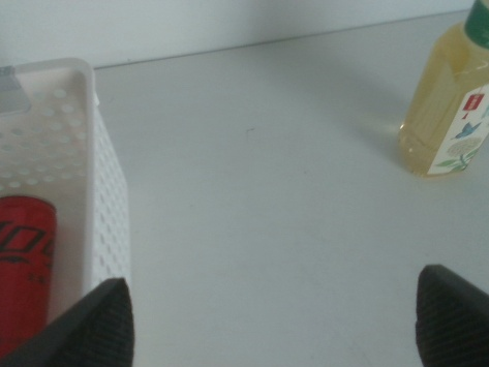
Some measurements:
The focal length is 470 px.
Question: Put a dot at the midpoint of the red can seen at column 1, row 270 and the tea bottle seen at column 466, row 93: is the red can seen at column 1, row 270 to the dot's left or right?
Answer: left

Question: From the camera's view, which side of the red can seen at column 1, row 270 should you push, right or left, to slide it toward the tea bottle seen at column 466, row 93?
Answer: left

